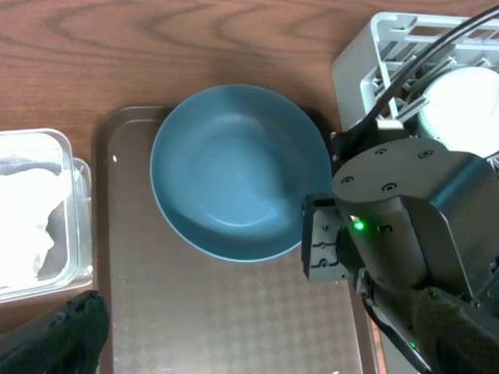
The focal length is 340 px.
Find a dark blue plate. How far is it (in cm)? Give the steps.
Position in the image: (235, 171)
Endpoints: (193, 244), (282, 97)
Span in the image = √((282 − 193)² + (244 − 97)²) = 172 px
Actual span ≈ 19.8 cm
Depth = focal length × actual span / span in the image = 340 × 19.8 / 172 = 39.1 cm
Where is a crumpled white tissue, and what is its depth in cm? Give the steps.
Position in the image: (11, 229)
Endpoints: (10, 286), (18, 172)
Span in the image = √((18 − 10)² + (286 − 172)²) = 114 px
Actual span ≈ 10.8 cm
Depth = focal length × actual span / span in the image = 340 × 10.8 / 114 = 32.2 cm
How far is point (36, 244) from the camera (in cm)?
32.1
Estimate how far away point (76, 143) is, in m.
0.384
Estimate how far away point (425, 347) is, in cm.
9.1
